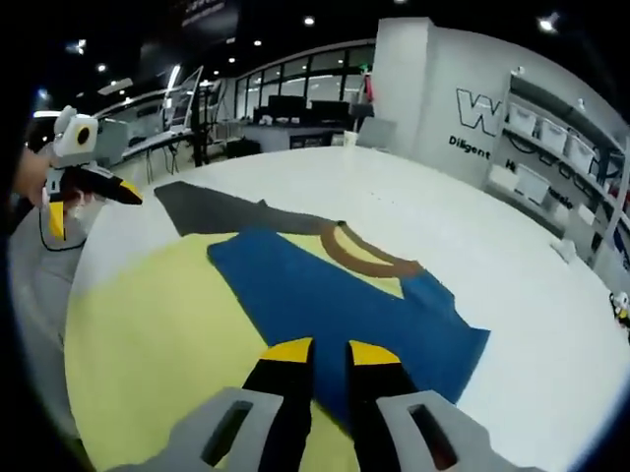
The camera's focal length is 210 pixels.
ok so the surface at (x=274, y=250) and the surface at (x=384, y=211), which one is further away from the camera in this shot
surface at (x=384, y=211)
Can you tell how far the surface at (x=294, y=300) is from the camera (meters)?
0.185
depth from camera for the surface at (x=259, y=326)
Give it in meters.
0.160
